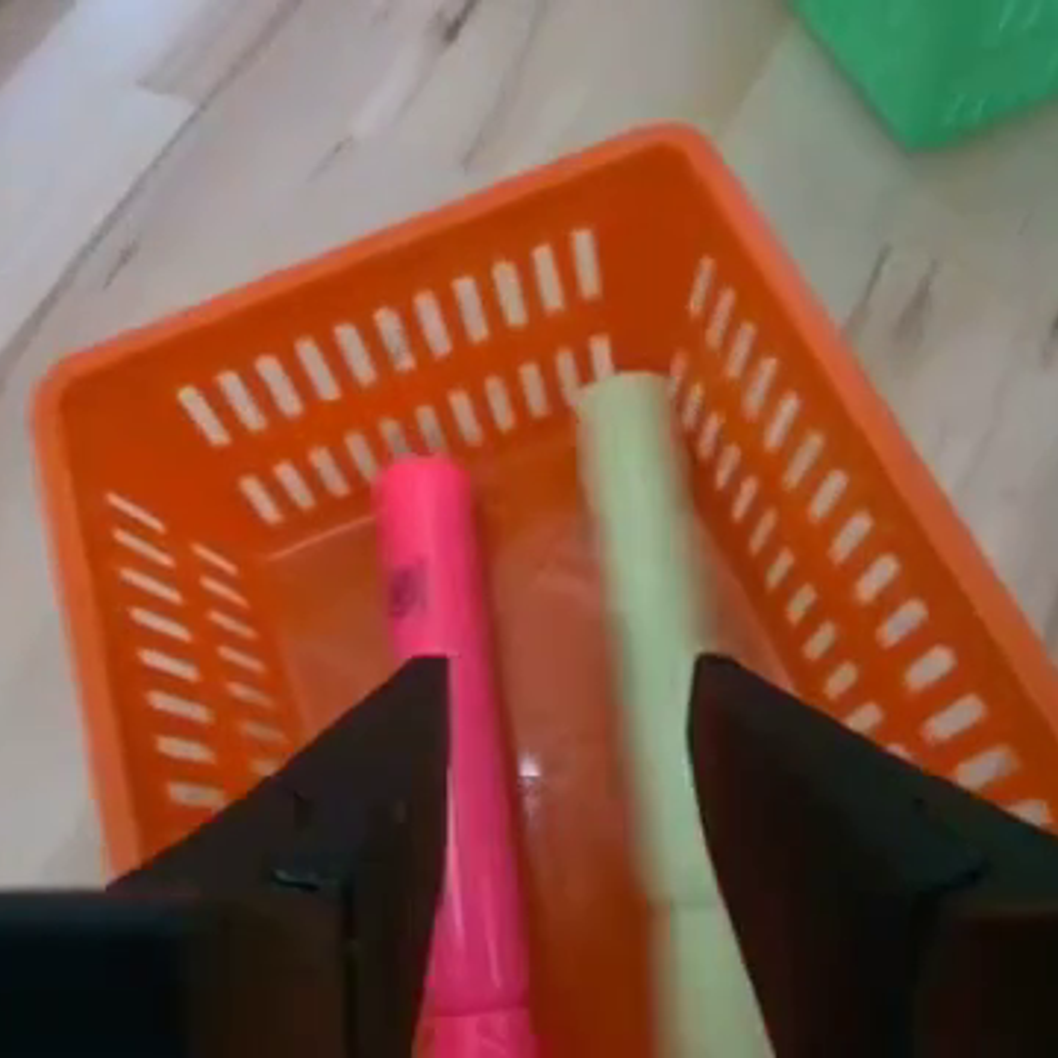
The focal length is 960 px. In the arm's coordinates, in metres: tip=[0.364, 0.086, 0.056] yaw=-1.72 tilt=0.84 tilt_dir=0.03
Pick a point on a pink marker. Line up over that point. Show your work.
Pink marker: at (427, 530)
Going straight down, the gripper lands at: (615, 808)
Gap right in the picture ≈ -0.029 m
Gap up in the picture ≈ 0.044 m
Picture right, in the arm's axes = (cos(yaw), sin(yaw)) = (cos(-1.72), sin(-1.72)) = (-0.149, -0.989)
Picture up, in the arm's axes = (-sin(yaw), cos(yaw)) = (0.989, -0.149)
Move = gap right × picture right + gap up × picture up = -0.029 × (-0.149, -0.989) + 0.044 × (0.989, -0.149) = (0.048, 0.022) m
Goal = tip + move = (0.364, 0.086) + (0.048, 0.022) = (0.412, 0.108) m
Length of the move = √(0.048² + 0.022²) = 0.053 m
Already lined up (within 0.02 m)? 0.053 ≥ 0.02, so no
